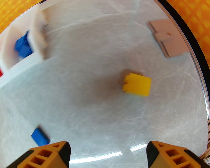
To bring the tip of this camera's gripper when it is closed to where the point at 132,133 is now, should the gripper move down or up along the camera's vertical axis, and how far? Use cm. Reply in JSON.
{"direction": "down", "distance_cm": 3.5}

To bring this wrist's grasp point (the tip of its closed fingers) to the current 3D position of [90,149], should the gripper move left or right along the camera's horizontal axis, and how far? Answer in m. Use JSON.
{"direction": "left", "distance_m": 0.033}

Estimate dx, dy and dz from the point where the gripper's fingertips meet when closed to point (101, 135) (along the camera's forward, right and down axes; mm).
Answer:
(108, -10, 39)

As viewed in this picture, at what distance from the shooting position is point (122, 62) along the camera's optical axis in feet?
0.705

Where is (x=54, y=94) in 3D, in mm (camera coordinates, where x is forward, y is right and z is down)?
(213, -108, 10)

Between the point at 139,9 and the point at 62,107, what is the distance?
322 millimetres

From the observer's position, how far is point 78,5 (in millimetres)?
246

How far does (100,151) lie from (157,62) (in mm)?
221

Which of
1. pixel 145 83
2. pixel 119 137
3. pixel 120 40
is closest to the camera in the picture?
pixel 145 83

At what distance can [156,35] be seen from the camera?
8.13 inches

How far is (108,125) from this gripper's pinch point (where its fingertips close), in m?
0.112

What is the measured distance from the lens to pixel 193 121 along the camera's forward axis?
19.0cm

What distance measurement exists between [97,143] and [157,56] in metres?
0.221

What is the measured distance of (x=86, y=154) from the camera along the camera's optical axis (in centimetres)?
19.4

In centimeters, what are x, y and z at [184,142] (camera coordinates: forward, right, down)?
(18.5, 18.9, 12.7)

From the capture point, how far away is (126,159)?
189 millimetres

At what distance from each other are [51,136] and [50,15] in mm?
343

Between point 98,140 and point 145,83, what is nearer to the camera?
point 145,83

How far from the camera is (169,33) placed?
20.0 centimetres

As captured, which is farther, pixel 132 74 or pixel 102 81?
pixel 102 81

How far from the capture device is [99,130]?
200 millimetres

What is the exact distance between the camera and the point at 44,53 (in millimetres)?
226

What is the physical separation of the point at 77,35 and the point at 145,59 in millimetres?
161

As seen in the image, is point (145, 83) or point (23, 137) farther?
point (23, 137)

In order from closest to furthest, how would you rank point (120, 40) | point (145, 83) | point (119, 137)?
point (145, 83)
point (119, 137)
point (120, 40)

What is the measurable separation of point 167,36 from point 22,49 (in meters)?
0.353

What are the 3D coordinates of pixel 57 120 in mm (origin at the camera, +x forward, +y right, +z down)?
(205, -100, 63)
